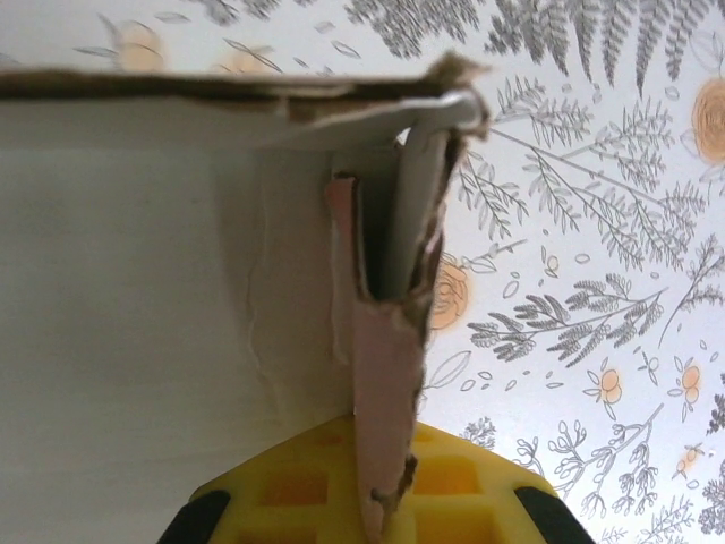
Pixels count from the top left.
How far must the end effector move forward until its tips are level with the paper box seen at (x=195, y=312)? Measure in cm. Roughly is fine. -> Still 5 cm.
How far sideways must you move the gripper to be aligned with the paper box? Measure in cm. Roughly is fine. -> 5 cm to the left to line up with the paper box.
